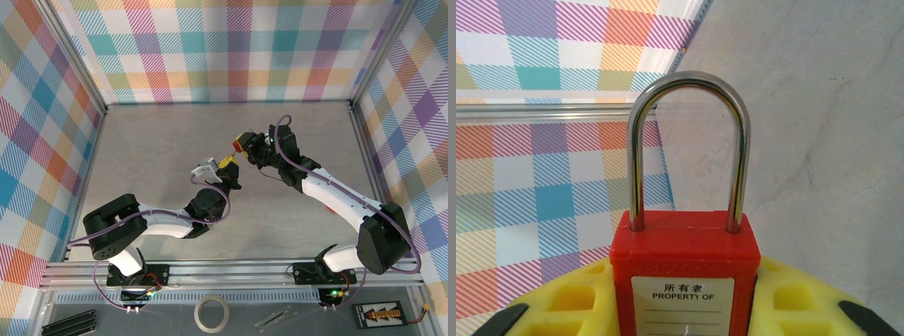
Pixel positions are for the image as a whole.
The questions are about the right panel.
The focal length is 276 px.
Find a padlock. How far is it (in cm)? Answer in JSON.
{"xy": [686, 280], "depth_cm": 7.3}
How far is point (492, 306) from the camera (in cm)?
58.2
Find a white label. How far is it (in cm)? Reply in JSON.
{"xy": [684, 297], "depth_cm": 7.4}
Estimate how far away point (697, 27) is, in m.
0.545
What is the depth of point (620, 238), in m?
0.075
